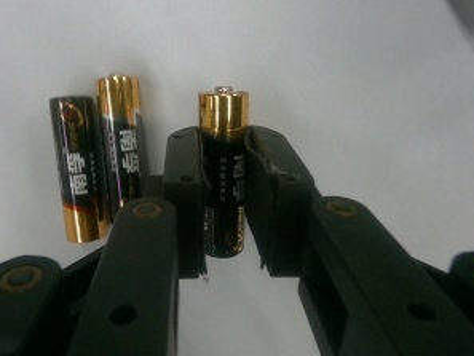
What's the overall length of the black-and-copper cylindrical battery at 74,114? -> Estimated 0.048 m.
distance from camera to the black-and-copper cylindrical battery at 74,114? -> 0.111 m.
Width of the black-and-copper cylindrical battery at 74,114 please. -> Somewhere near 0.013 m.
